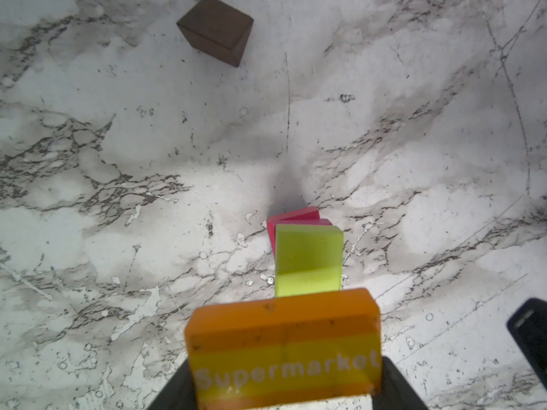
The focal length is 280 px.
Question: How far does point x=264, y=286 lie from the point of view of this shot?
Answer: approx. 7.4 inches

Question: what is distance of point x=351, y=4 to the camera
Answer: approx. 6.5 inches

Question: Work out how far point x=330, y=271 is from the camera's viewpoint.
Answer: approx. 4.8 inches

Question: How far into the scene is point x=469, y=262, counting from the camera?
Answer: approx. 7.3 inches

Question: What's the range from the camera to point x=169, y=64?
Answer: approx. 6.6 inches

